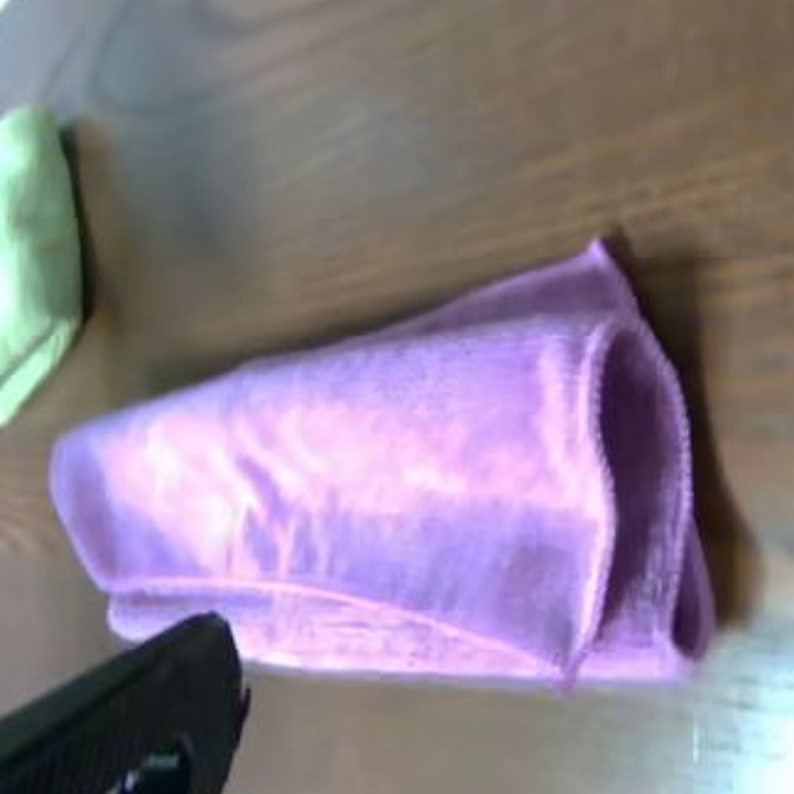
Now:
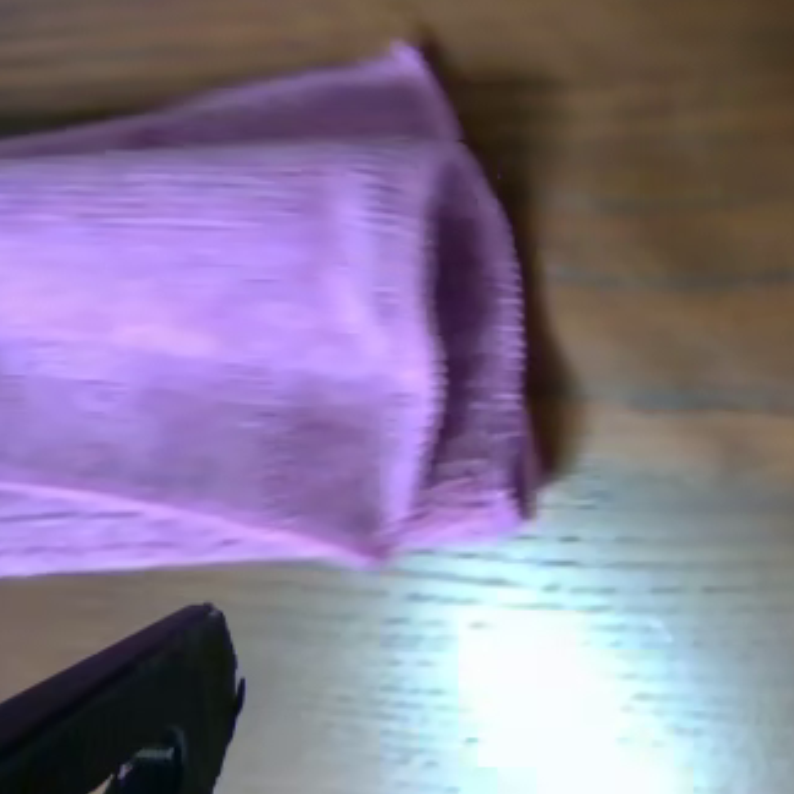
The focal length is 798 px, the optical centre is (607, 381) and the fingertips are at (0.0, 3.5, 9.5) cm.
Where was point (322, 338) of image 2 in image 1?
[535, 474]
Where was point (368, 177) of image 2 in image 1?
[559, 336]
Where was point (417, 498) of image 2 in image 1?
[598, 618]
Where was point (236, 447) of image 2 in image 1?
[478, 567]
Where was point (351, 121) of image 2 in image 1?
[560, 302]
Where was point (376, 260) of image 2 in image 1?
[565, 404]
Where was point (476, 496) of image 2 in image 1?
[647, 630]
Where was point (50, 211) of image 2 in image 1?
[363, 382]
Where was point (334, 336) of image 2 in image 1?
[543, 472]
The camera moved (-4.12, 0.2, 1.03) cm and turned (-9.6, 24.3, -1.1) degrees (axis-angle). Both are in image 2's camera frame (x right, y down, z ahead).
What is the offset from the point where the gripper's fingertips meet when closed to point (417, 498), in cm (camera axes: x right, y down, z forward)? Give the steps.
In image 1: (598, 618)
Lens distortion: small
With the camera's turn undone = (598, 618) rotated by (9.6, -24.3, 1.1) degrees = (238, 489)
Disparity in x = 238 - 417 = -179 px
Pixels from centre = 238 - 607 = -369 px
Depth = (focal length * move right - pixels from centre * move ahead) / disparity = (798 * (-4.12) - (-369) * 1.03) / (-179) = (-3287.76 - (-380.07)) / (-179) = -2907.69 / (-179) = 16.2 cm
Right of the camera = (x - centre x) * depth / focal length = (417 - 607) * 16.2 / 798 = -3.9 cm
Down from the camera = (y - centre y) * depth / focal length = (498 - 381) * 16.2 / 798 = 2.4 cm
Offset = (right, down, depth) - fingertips = (-3.9, 2.4, 16.2) - (0.0, 3.5, 9.5) = (-3.9, -1.1, 6.7) cm
Between the fingers? no
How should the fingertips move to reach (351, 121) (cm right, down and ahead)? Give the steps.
In image 1: (560, 302)
Lens distortion: small
With the camera's turn undone = (560, 302) rotated by (9.6, -24.3, 1.1) degrees = (183, 137)
Disparity in x = 183 - 351 = -168 px
Pixels from centre = 183 - 607 = -424 px
Depth = (focal length * move right - pixels from centre * move ahead) / disparity = (798 * (-4.12) - (-424) * 1.03) / (-168) = (-3287.76 - (-436.72)) / (-168) = -2851.04 / (-168) = 17.0 cm
Right of the camera = (x - centre x) * depth / focal length = (351 - 607) * 17.0 / 798 = -5.5 cm
Down from the camera = (y - centre y) * depth / focal length = (121 - 381) * 17.0 / 798 = -5.5 cm
Offset = (right, down, depth) - fingertips = (-5.5, -5.5, 17.0) - (0.0, 3.5, 9.5) = (-5.5, -9.0, 7.5) cm
Between the fingers? no
